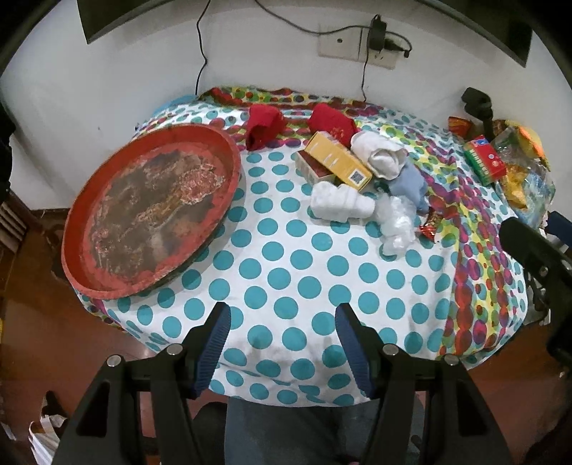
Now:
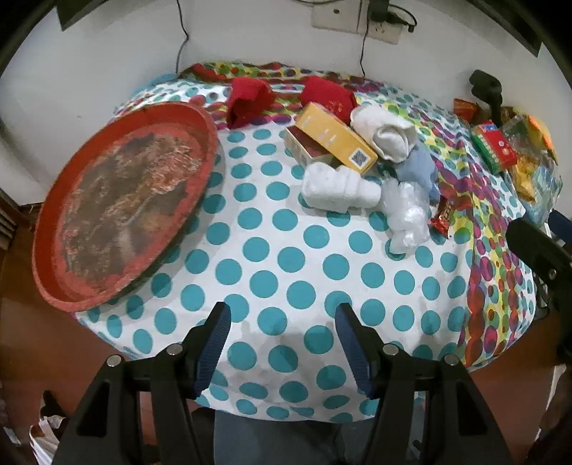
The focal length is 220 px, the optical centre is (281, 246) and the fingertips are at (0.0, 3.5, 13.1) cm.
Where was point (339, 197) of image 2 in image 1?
[340, 209]
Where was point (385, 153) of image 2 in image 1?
[379, 173]
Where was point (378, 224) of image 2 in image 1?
[373, 231]
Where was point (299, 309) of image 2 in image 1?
[308, 298]
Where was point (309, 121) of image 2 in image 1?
[315, 146]
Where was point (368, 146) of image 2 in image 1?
[364, 167]
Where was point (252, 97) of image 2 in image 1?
[268, 124]
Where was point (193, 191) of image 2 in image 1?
[221, 203]
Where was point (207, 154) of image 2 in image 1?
[233, 172]
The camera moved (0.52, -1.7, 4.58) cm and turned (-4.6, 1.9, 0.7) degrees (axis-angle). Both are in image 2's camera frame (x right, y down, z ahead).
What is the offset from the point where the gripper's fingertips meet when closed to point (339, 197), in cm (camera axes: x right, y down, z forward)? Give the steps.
Match in image 1: (340, 209)
Lens distortion: small
With the camera's turn undone = (340, 209) rotated by (4.6, -1.9, -0.7) degrees = (333, 190)
Disparity in y = 190 − 197 = -7 px, too small to triangulate
Depth ≈ 18.4 cm
Right of the camera ≈ 5.0 cm
Down from the camera ≈ -4.3 cm
From the fingertips = (right, down, depth) − fingertips = (5.0, -4.3, 18.4) − (0.0, 3.5, 13.1) = (5.0, -7.8, 5.3) cm
Would the fingertips close on that exact spot? no
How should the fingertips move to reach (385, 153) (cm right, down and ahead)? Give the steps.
Match in image 1: (379, 173)
Lens distortion: too large to triangulate
Depth ≈ 19.8 cm
Right of the camera ≈ 10.9 cm
Down from the camera ≈ -9.8 cm
From the fingertips = (right, down, depth) − fingertips = (10.9, -9.8, 19.8) − (0.0, 3.5, 13.1) = (10.9, -13.3, 6.7) cm
Would the fingertips close on that exact spot? no
